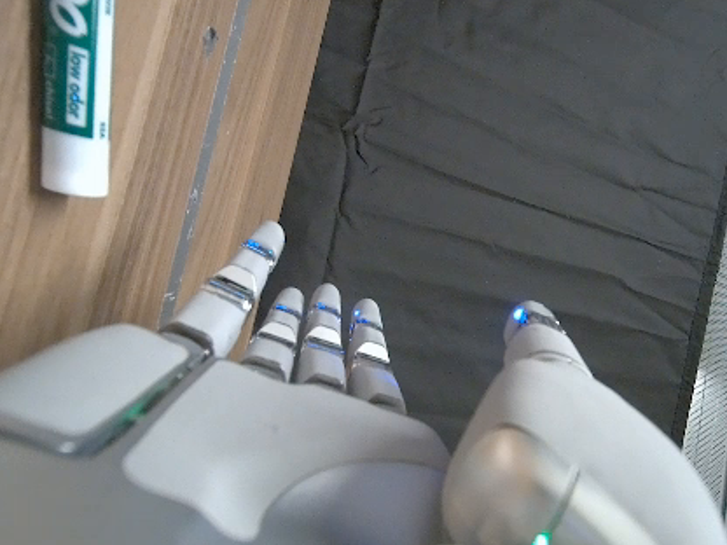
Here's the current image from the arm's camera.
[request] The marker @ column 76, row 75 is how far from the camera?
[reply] Approx. 13.2 cm.
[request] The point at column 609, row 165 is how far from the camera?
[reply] Approx. 72.9 cm.
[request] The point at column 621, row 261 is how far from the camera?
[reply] Approx. 72.1 cm.
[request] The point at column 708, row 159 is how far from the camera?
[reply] Approx. 74.3 cm.
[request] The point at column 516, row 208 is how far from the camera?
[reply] Approx. 69.8 cm.
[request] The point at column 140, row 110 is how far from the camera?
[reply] Approx. 19.0 cm.
